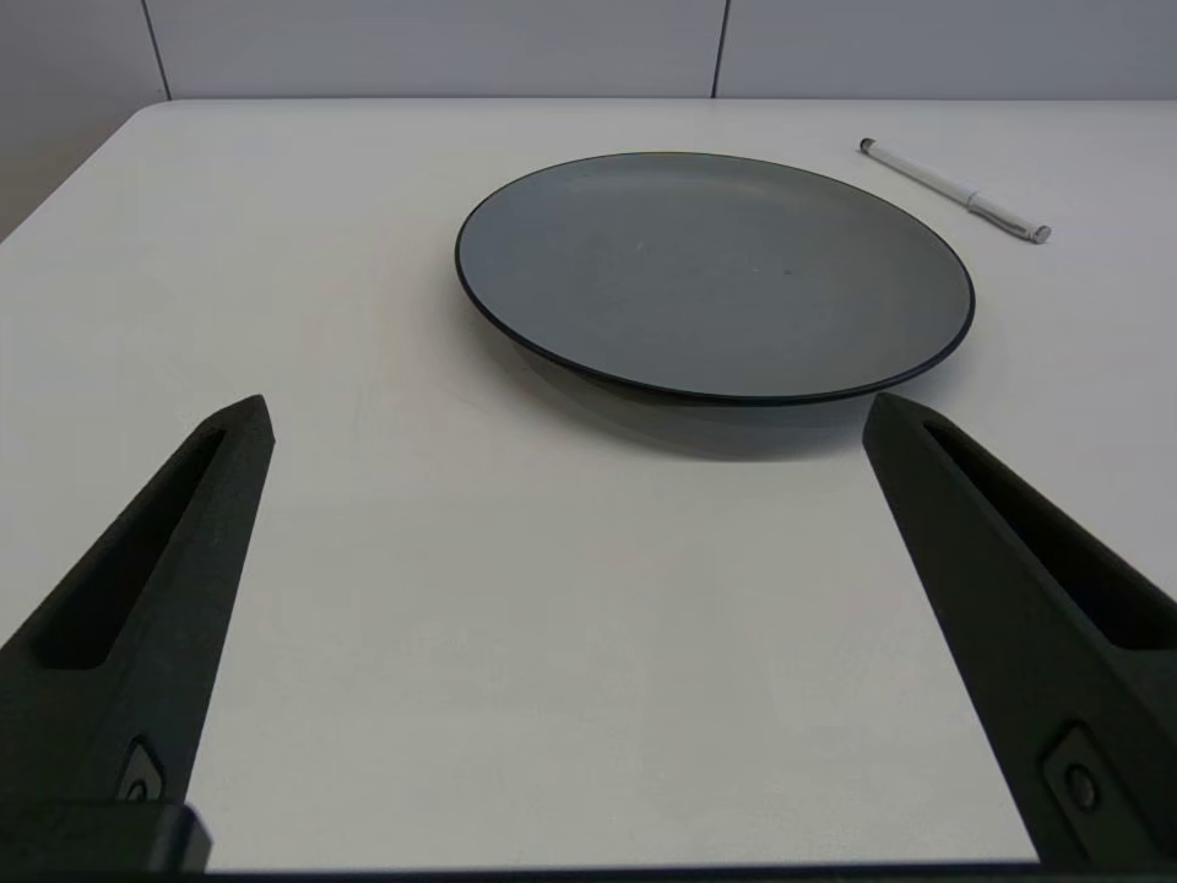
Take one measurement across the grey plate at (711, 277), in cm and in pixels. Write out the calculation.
Actual size ≈ 22.0 cm
Opposite edges: (456, 244), (973, 309)
Size in the image = sqrt((973 - 456)^2 + (309 - 244)^2) = 521 px
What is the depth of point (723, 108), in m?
0.57
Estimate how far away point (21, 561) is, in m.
0.25
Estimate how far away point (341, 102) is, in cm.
58.0
